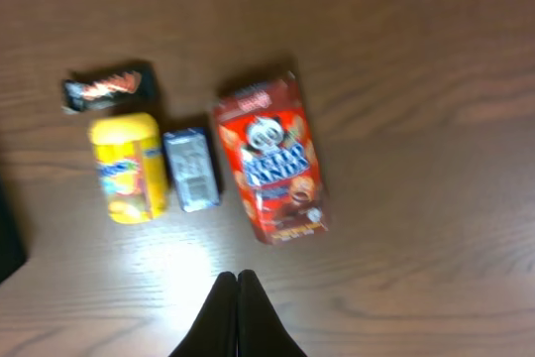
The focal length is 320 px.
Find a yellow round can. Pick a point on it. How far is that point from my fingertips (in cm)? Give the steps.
Where the fingertips would meet: pixel (231, 295), depth ≈ 9.5 cm
Yellow round can: pixel (126, 134), depth ≈ 26.8 cm
Ahead = object depth − fingertip depth = 26.8 − 9.5 = 17.3 cm
Right of the fingertips ≈ -8.8 cm
Down from the fingertips ≈ -7.1 cm
Straight-line distance = √(ahead² + right² + down²) = √(17.3² + (-8.8)² + (-7.1)²) = 20.7 cm
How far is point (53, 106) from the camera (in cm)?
31.4
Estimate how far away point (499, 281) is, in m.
0.366
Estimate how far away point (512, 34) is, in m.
0.301
